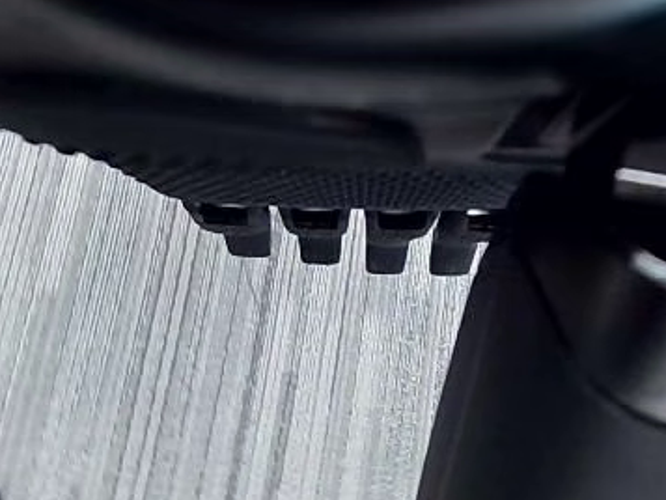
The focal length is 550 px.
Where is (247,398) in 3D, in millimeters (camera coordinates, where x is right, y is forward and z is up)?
(-86, 545, -149)

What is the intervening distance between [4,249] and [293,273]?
0.267 metres

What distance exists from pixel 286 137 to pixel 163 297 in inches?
20.65

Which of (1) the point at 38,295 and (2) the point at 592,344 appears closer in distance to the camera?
(2) the point at 592,344

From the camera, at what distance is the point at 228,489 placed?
520 millimetres

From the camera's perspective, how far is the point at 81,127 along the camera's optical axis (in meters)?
0.059

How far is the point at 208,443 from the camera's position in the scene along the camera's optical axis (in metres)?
0.527

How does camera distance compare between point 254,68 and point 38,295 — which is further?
point 38,295

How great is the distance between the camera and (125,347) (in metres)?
0.532

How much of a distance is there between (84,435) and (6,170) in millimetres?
258

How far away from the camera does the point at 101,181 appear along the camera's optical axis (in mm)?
568

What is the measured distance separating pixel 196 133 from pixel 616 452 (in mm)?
48

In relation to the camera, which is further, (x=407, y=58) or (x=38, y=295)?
(x=38, y=295)

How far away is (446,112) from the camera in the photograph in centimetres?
5.1

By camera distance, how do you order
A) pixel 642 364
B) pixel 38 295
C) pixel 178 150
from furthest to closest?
pixel 38 295 > pixel 178 150 > pixel 642 364

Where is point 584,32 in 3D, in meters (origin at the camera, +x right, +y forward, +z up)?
(0.020, 0.045, 0.017)

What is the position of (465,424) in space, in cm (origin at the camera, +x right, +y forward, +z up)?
(1.4, 5.5, -1.8)

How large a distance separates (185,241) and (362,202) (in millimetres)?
511

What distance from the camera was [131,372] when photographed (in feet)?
1.730

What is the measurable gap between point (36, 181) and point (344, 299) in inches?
12.45

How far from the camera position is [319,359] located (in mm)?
573

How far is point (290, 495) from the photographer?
1.745ft

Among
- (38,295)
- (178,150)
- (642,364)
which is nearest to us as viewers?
(642,364)
